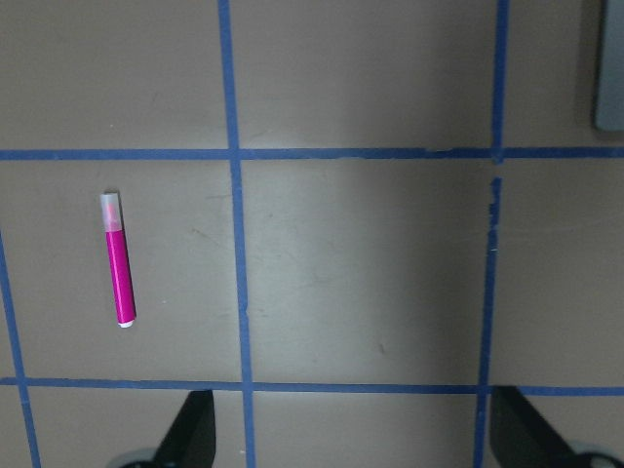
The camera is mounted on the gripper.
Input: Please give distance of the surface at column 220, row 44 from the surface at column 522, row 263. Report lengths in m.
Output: Roughly 0.348 m.
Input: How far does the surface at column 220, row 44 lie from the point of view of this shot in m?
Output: Roughly 0.404 m.
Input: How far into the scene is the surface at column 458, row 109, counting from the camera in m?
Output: It's roughly 0.408 m from the lens.
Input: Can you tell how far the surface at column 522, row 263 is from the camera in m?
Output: 0.436 m from the camera.
